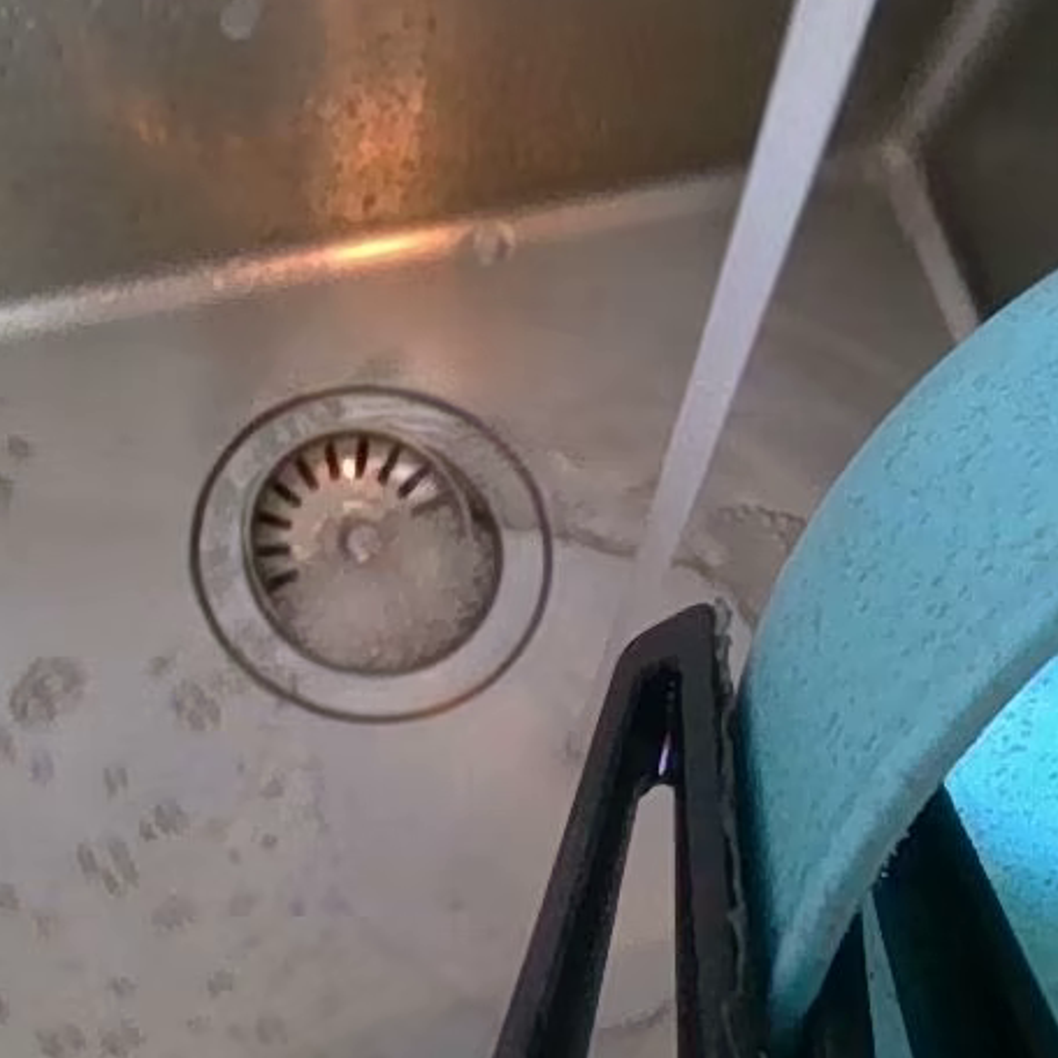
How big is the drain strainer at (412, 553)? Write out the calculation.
Actual size ≈ 12.3 cm
Edge pixels: (196, 553), (548, 553)
Size in pixels = 548 - 196 = 352 px
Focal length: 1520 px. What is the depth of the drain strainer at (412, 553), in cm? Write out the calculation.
Depth = focal length × actual size / size in pixels = 1520 × 12.3 / 352 = 53.1 cm
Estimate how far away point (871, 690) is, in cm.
10.2
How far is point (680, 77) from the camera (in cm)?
50.2
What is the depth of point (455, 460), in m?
0.547
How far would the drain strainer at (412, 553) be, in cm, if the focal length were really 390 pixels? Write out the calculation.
Depth = focal length × actual size / size in pixels = 390 × 12.3 / 352 = 13.6 cm
